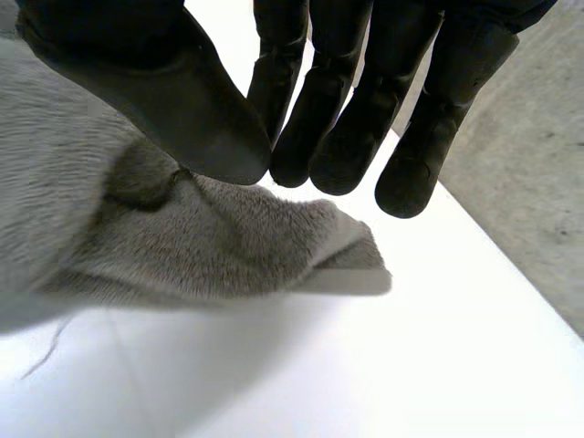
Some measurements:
Camera distance of the spot at pixel [497, 108], in cm? Round it. Leave out the unit. 53
Is the spot at pixel [501, 232] less than 90 cm away from where the picture was taken? Yes or no? yes
depth of the spot at pixel [531, 44]
Report lengths in cm. Round it. Leave out the unit. 49
Is the separation between the spot at pixel [445, 265] and the camera under 31 cm? Yes or no? no
Please report the distance between the lens and the spot at pixel [525, 276]. Report lengths in cm. Round it. Leave out the unit. 53
Tell me the distance from the viewpoint to the spot at pixel [575, 97]. Report lengths in cm. Round it. Leave out the unit. 46
What's the camera depth reading for the spot at pixel [505, 266], in cm? Round it. Leave out the unit. 51
